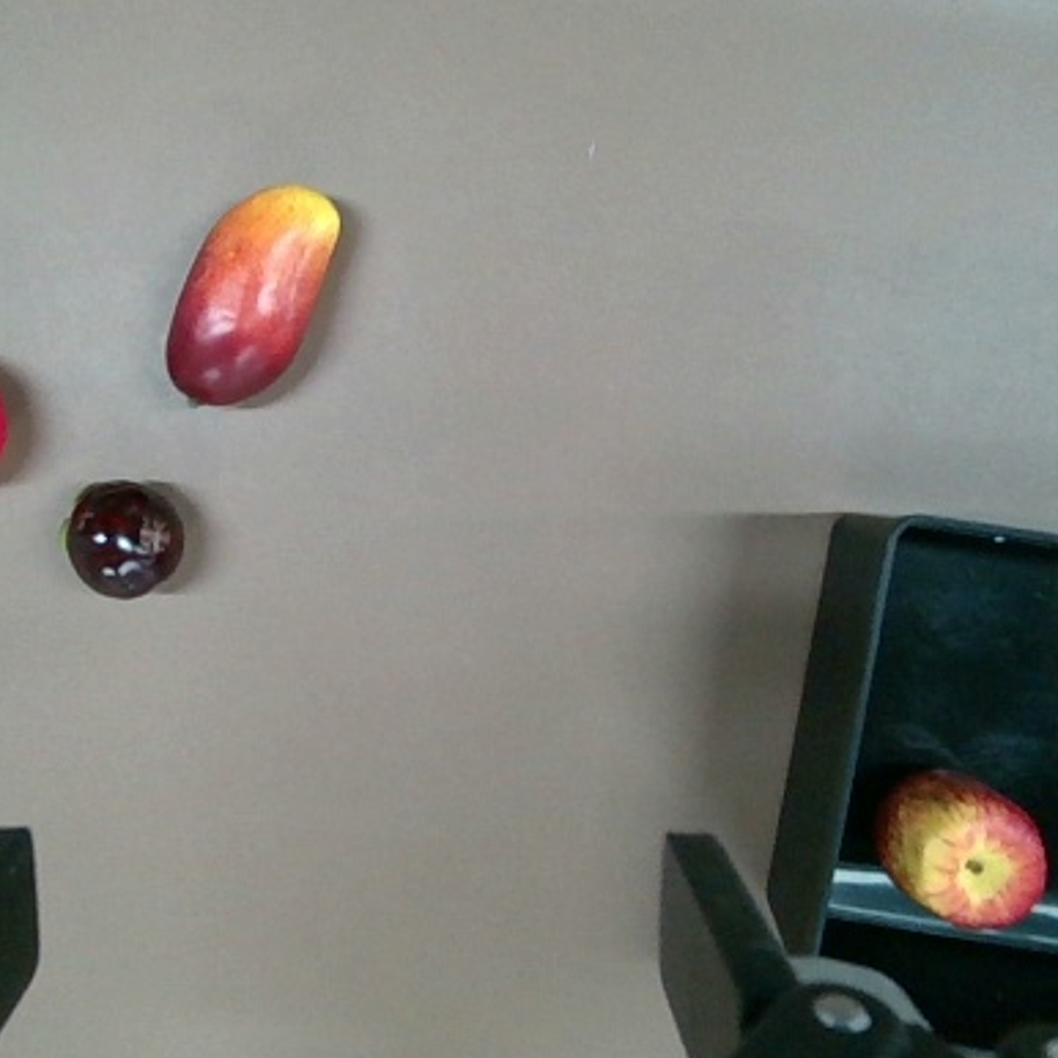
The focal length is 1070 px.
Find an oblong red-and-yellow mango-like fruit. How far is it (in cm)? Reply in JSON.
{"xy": [250, 294], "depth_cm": 51.8}
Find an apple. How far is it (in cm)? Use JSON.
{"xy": [957, 842], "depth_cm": 50.5}
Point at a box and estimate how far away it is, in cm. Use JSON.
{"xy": [993, 653], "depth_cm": 56.0}
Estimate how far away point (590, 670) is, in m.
0.577
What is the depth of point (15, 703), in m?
0.603
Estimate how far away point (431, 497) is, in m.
0.575
